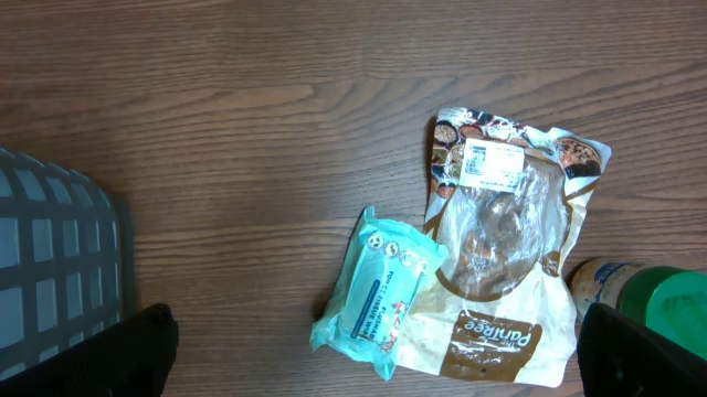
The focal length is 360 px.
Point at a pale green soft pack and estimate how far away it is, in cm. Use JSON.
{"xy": [393, 258], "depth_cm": 29.3}
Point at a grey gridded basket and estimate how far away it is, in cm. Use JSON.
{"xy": [64, 297], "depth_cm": 20.6}
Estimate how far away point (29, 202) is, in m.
0.184
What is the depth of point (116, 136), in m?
0.315
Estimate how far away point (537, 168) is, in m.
0.297
